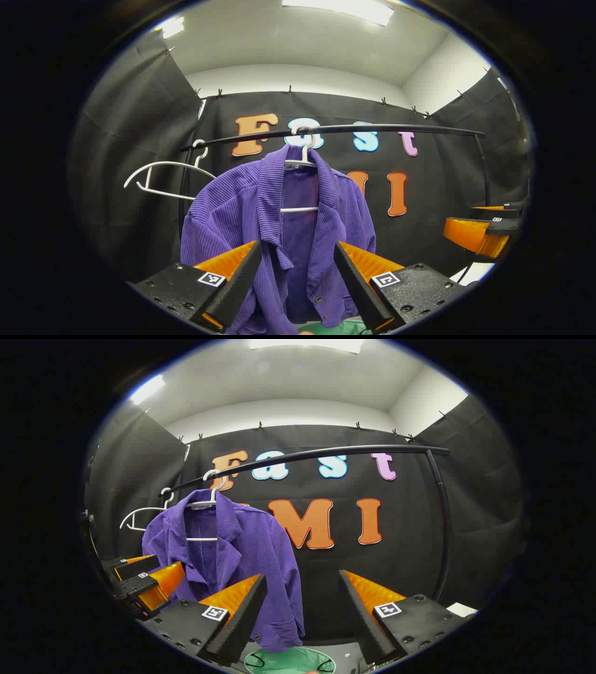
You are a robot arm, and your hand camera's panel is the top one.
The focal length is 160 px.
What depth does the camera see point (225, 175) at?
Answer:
21.5 cm
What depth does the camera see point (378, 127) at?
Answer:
27.6 cm
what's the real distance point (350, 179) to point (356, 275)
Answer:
28.7 cm
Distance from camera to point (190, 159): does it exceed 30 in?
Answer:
no
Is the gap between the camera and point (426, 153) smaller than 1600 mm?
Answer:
yes
